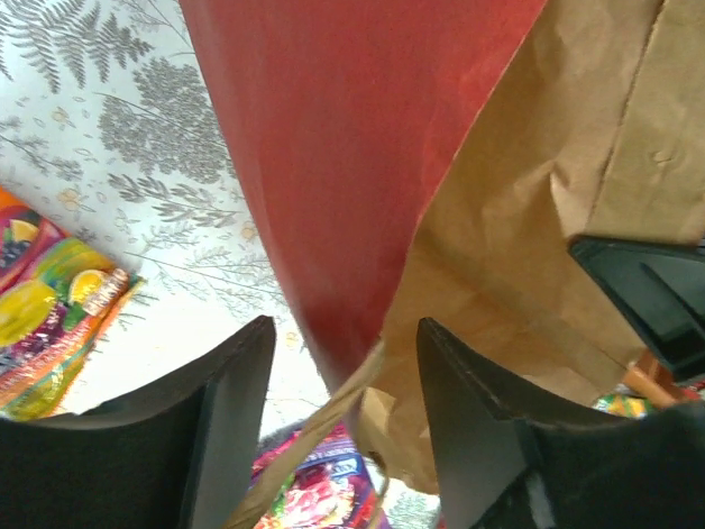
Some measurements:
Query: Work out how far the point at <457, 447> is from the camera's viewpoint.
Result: 9.5 cm
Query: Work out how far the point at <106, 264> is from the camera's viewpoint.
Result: 33.4 cm
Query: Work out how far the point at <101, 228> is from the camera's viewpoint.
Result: 35.4 cm
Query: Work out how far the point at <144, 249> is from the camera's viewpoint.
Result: 36.6 cm
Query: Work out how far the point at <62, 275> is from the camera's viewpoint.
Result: 31.9 cm
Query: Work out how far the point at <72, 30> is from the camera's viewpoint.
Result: 35.7 cm
